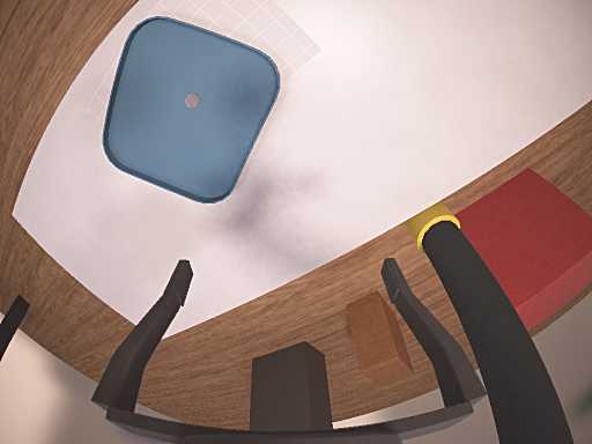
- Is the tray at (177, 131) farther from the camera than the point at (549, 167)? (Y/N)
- N
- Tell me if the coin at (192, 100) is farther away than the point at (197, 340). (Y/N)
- N
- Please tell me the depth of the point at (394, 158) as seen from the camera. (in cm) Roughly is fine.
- around 38 centimetres
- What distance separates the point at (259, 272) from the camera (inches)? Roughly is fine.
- around 19 inches
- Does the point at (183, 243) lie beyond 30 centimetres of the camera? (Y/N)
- Y
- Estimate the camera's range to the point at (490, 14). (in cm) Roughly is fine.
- around 24 centimetres
